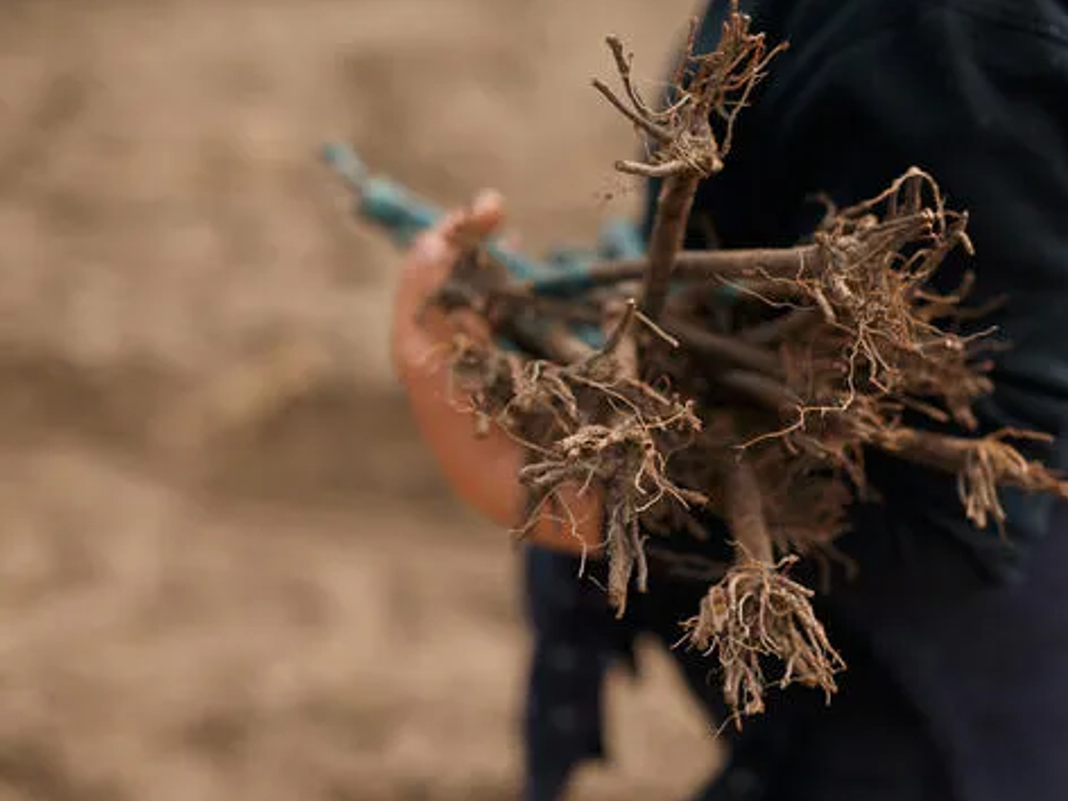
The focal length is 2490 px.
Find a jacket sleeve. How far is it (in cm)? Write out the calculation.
Position in the image: (1014, 200)
Opposite edges: (942, 10), (1019, 571)
Apparent span = sqrt((1019 - 942)^2 + (571 - 10)^2) = 566 px
Real span ≈ 31.8 cm
Distance from the camera = focal length * real span / apparent span = 2490 * 31.8 / 566 = 139.9 cm
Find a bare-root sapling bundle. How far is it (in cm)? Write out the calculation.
Position in the image: (731, 376)
Opposite edges: (596, 84), (840, 668)
Apparent span = sqrt((840 - 596)^2 + (668 - 84)^2) = 633 px
Real span ≈ 34.5 cm
Distance from the camera = focal length * real span / apparent span = 2490 * 34.5 / 633 = 135.7 cm
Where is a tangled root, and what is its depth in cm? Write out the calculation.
Position in the image: (761, 634)
Opposite edges: (718, 582), (827, 698)
Apparent span = sqrt((827 - 718)^2 + (698 - 582)^2) = 159 px
Real span ≈ 8.0 cm
Distance from the camera = focal length * real span / apparent span = 2490 * 8.0 / 159 = 125.3 cm
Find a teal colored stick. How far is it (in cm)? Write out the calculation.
Position in the image: (408, 209)
Opposite edges: (322, 154), (539, 277)
Apparent span = sqrt((539 - 322)^2 + (277 - 154)^2) = 249 px
Real span ≈ 17.5 cm
Distance from the camera = focal length * real span / apparent span = 2490 * 17.5 / 249 = 175.0 cm
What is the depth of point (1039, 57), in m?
1.376
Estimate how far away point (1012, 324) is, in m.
1.437
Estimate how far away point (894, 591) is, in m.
1.552
